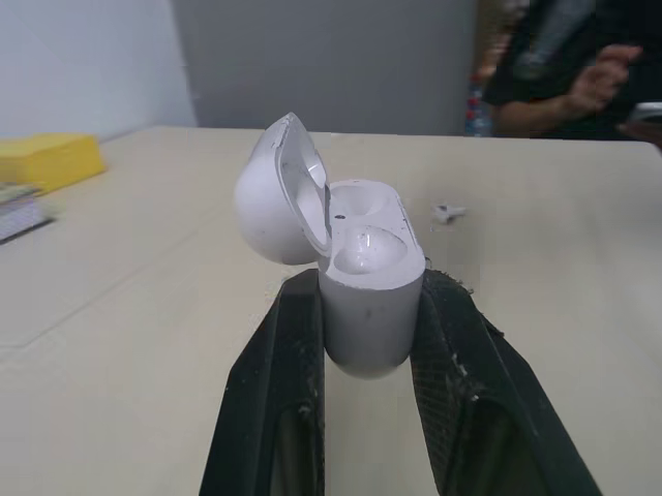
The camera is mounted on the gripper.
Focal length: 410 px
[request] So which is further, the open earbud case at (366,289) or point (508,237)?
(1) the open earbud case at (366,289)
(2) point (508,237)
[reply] (2) point (508,237)
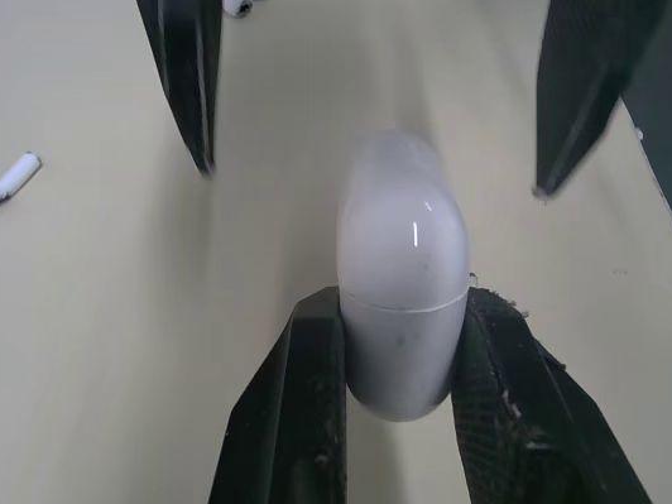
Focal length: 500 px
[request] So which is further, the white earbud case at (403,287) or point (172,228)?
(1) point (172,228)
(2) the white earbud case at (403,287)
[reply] (1) point (172,228)
